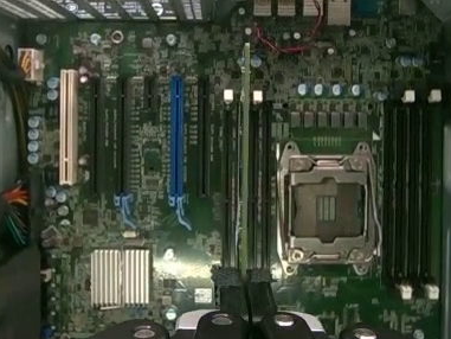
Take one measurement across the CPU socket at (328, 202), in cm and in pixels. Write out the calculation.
Actual size ≈ 8.2 cm
Endpoints: (328, 155), (328, 262)
Apparent size = 262 − 155 = 107 px
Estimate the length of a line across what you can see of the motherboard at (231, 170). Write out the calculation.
Actual size ≈ 30.8 cm
Endpoints: (44, 174), (440, 167)
Apparent size = √((440 − 44)² + (174 − 167)²) = 396 px
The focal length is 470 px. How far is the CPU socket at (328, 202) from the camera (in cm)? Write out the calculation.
Distance = focal length × actual size / apparent size = 470 × 8.2 / 107 = 36.0 cm
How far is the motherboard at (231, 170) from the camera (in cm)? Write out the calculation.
Distance = focal length × actual size / apparent size = 470 × 30.8 / 396 = 36.6 cm
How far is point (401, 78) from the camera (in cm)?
36.3
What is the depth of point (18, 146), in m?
0.356
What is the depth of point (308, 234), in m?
0.360
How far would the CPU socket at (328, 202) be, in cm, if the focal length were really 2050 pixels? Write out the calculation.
Distance = focal length × actual size / apparent size = 2050 × 8.2 / 107 = 157.1 cm
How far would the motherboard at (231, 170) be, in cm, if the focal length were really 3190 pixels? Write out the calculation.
Distance = focal length × actual size / apparent size = 3190 × 30.8 / 396 = 248.1 cm
